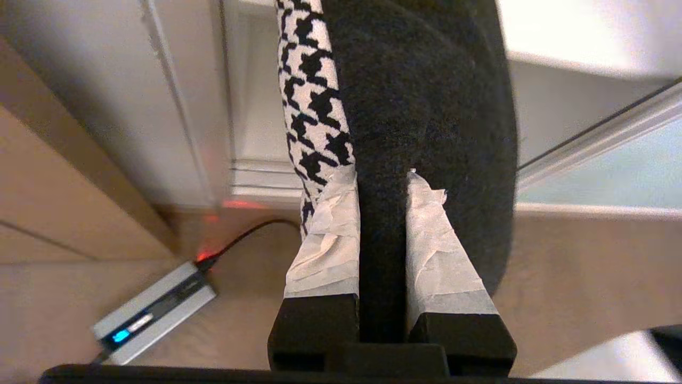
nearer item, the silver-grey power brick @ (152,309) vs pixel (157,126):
pixel (157,126)
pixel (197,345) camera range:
74.8 centimeters
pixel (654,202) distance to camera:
106.5 centimeters
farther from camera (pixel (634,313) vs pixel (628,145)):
pixel (634,313)
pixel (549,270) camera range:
105.6 centimeters
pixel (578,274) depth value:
108.2 centimeters
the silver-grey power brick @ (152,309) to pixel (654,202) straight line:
141.9 centimeters
